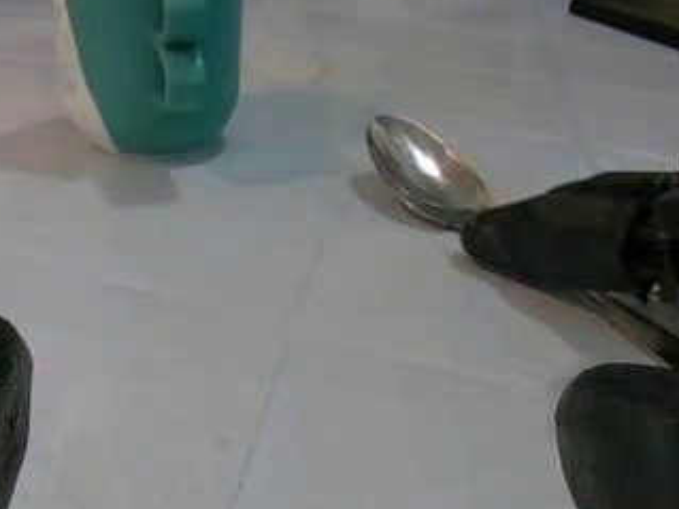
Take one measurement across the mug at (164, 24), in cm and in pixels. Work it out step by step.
Real span ≈ 7.5 cm
Edges: (56, 22), (241, 27)
Apparent span = √((241 - 56)² + (27 - 22)²) = 185 px
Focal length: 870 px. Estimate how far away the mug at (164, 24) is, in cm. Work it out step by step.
Distance = focal length · real span / apparent span = 870 · 7.5 / 185 = 35.3 cm
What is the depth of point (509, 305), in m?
0.288
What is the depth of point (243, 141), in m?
0.407
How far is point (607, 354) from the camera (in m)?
0.264
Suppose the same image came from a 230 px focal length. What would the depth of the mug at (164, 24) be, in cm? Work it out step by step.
Distance = focal length · real span / apparent span = 230 · 7.5 / 185 = 9.3 cm
